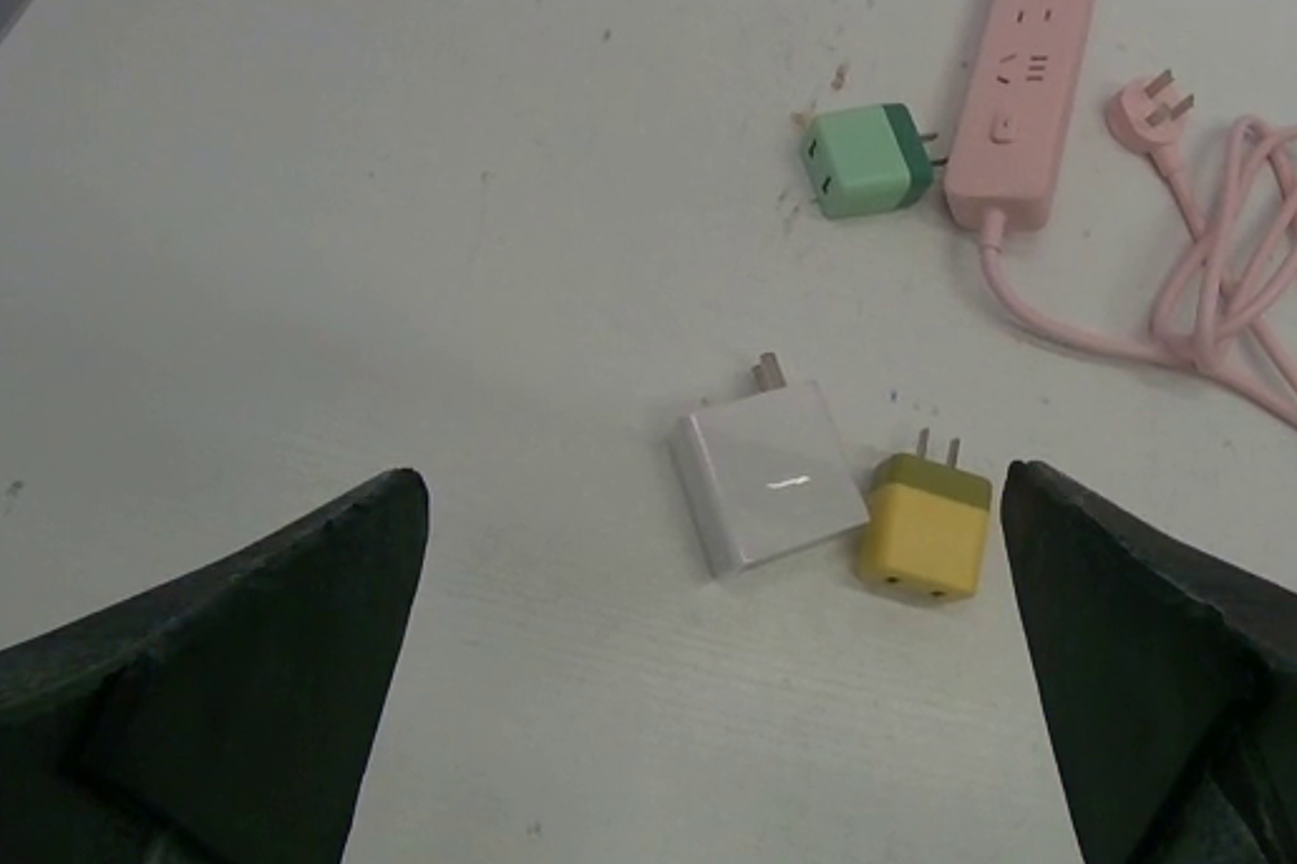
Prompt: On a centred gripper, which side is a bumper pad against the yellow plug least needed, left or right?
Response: left

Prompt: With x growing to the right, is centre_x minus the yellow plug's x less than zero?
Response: yes

